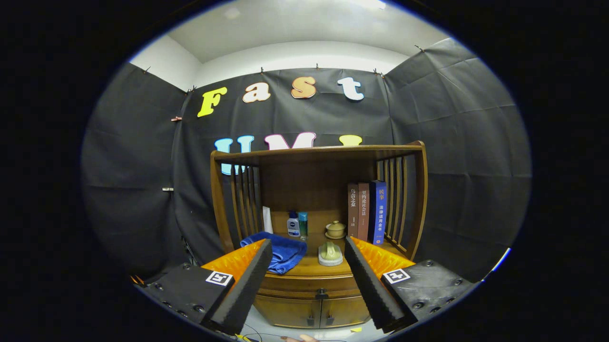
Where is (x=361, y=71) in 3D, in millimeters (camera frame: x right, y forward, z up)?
(519, 1105, 1195)

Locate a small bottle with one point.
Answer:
[294,223]

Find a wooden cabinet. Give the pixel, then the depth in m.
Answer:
[314,190], 0.674 m

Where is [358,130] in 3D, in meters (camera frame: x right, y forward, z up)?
(0.368, 1.053, 0.391)

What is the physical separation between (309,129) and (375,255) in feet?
3.500

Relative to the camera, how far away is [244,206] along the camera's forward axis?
509mm

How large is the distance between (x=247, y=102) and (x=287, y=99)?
336mm

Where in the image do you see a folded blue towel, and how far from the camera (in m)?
(280,252), 0.396 m

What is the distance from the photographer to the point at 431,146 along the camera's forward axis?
2.345ft

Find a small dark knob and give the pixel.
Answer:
(322, 294)

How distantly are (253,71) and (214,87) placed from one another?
427 millimetres

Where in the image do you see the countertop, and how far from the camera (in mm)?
(309,269), 376 mm

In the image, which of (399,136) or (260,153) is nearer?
(260,153)

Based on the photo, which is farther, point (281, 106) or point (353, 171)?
point (281, 106)

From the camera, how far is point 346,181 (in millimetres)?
660

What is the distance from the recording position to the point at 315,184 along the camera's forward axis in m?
0.673

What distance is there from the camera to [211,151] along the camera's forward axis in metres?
1.022

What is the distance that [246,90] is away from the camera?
1065 mm

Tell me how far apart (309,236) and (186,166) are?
3.813 ft

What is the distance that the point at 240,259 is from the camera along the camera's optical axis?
0.096 metres

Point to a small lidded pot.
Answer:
(335, 230)

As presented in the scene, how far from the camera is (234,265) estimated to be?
85mm

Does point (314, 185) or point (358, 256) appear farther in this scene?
point (314, 185)
